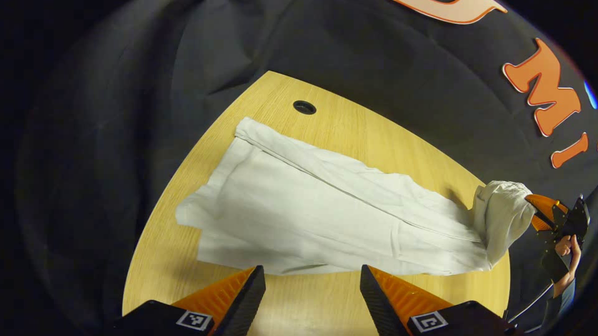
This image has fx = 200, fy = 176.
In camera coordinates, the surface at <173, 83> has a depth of 398 mm.
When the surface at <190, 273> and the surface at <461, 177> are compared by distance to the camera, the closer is the surface at <190, 273>.
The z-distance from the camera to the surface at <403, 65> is 415 mm.
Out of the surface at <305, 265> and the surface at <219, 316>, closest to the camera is the surface at <219, 316>.
